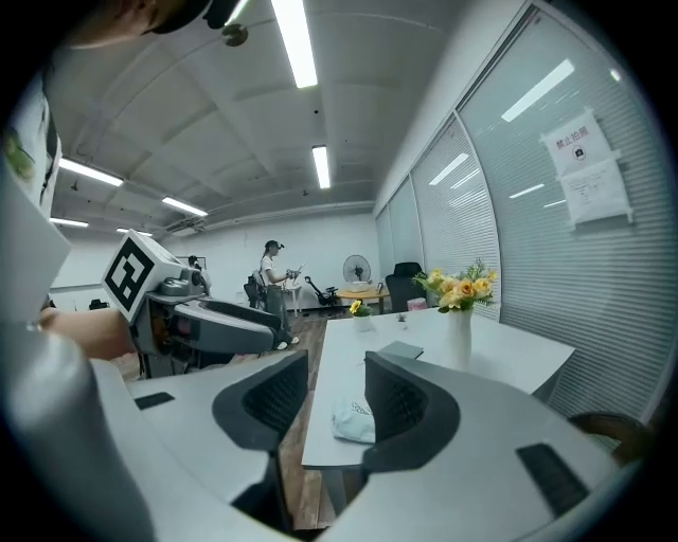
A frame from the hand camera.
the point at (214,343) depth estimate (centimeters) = 11
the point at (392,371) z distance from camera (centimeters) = 8
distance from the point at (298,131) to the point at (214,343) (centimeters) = 314
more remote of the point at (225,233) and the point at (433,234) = point at (225,233)
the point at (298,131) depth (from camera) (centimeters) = 208
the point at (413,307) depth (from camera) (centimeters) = 169
